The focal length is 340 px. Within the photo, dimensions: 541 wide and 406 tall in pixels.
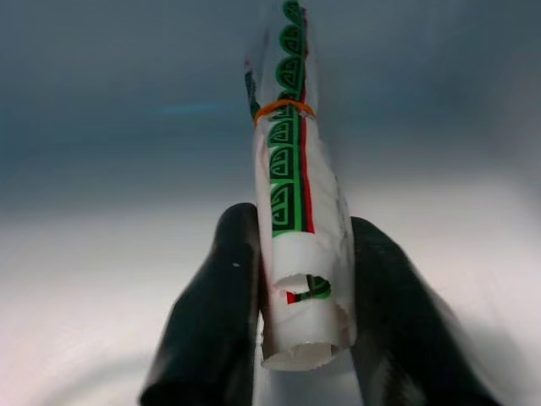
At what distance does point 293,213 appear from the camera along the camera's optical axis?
71 mm

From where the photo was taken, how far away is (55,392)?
118 millimetres

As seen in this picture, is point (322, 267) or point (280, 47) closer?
point (322, 267)

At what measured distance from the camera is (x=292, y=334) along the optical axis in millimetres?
66

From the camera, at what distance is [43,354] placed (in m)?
0.127

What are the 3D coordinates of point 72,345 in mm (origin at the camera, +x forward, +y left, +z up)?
(128, 74, -53)

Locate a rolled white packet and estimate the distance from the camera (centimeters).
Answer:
(296, 219), 7.0 centimeters

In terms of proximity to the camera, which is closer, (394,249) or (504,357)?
(394,249)

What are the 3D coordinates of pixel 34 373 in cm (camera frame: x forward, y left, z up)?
(12.3, 8.4, -6.1)

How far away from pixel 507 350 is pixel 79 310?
0.159 metres

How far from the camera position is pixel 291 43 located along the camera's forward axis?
0.377ft

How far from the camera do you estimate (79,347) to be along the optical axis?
0.419ft

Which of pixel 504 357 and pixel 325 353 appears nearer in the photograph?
pixel 325 353

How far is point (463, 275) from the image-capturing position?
0.134 m

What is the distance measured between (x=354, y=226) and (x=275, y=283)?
0.086 ft

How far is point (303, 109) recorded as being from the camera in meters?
0.099

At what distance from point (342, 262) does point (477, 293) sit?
0.089 m

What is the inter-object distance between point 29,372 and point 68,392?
0.018 meters
